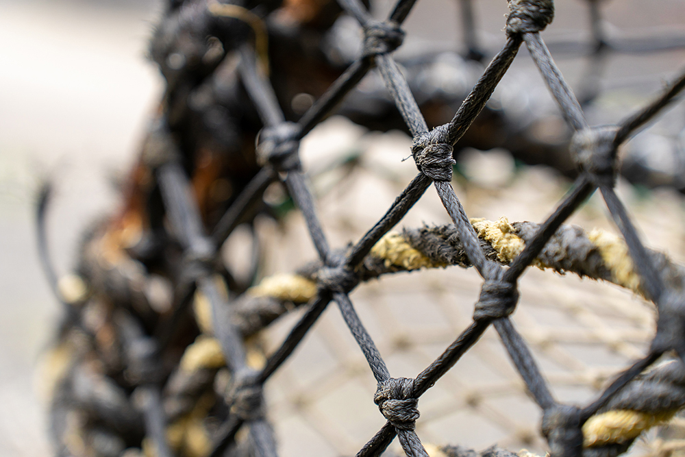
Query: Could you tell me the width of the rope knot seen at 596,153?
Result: 1.2 cm
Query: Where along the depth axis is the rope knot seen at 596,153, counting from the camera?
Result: 18.6 cm
